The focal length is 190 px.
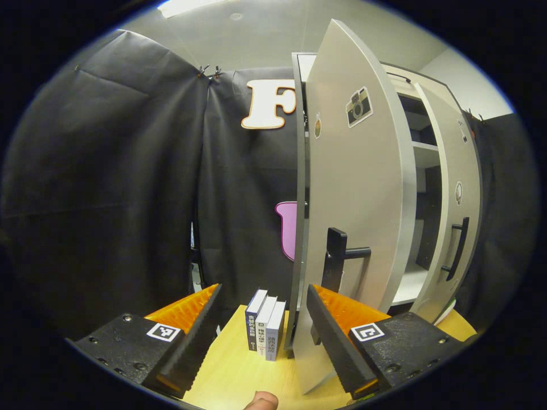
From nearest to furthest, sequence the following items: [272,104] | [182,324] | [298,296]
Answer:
[182,324] < [298,296] < [272,104]

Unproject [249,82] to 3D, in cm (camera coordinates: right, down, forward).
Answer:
(-10.4, -63.8, 65.4)

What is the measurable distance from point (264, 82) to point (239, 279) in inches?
40.21

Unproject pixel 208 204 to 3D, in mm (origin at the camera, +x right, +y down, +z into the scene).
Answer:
(-262, -4, 698)

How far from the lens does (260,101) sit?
2.145 ft

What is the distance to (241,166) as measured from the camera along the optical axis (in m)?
0.714

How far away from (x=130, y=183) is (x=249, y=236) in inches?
19.89

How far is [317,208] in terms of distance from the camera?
0.305 meters

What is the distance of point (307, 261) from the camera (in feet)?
1.125

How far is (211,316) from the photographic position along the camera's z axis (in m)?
0.095

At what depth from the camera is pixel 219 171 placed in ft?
2.337

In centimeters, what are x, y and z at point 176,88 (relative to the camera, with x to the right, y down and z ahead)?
(-36.2, -51.0, 48.6)

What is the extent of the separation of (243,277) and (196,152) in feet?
2.098

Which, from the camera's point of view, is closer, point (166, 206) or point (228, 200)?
point (166, 206)

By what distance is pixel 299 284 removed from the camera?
348 millimetres

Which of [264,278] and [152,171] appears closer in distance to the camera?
[152,171]

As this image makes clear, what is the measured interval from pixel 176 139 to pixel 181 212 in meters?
0.300

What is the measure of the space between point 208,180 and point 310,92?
539mm

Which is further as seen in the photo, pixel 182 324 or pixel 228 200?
pixel 228 200

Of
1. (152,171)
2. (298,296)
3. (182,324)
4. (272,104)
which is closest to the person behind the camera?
(182,324)

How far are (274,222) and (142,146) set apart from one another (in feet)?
1.869

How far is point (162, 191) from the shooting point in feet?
1.664

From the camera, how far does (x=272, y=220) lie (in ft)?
2.367
